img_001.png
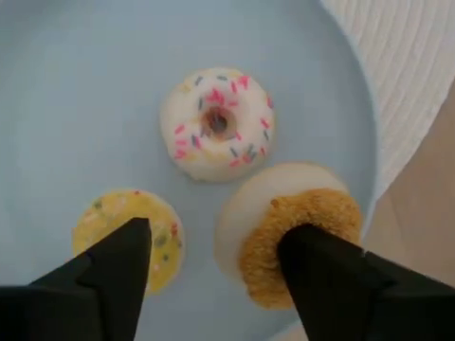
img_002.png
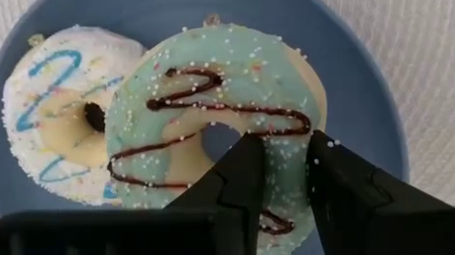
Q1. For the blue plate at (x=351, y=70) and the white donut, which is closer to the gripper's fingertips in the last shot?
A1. The blue plate.

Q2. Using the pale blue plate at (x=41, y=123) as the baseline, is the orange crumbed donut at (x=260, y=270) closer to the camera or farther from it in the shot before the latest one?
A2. Closer.

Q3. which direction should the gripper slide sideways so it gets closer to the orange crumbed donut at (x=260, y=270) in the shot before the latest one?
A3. Right.

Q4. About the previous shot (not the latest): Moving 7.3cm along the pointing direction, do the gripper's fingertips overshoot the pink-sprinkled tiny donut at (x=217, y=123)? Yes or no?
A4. Yes.

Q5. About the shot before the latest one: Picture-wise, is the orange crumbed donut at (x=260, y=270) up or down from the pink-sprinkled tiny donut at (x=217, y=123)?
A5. Down.

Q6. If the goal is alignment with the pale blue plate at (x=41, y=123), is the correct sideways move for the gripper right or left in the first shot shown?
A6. Left.

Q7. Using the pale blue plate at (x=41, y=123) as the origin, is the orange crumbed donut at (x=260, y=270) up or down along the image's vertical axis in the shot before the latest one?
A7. Down.

